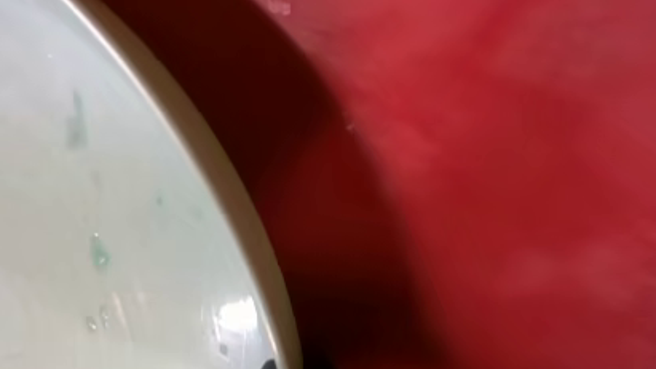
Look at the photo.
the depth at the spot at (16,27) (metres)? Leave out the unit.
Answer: 0.096
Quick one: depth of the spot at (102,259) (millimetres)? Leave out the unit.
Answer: 105
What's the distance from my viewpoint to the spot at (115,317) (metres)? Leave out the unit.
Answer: 0.108
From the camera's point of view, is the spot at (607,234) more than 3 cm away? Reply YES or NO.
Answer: YES.
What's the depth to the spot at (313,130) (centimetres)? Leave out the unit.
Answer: 8.4
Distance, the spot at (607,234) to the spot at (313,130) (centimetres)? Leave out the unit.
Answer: 4.5
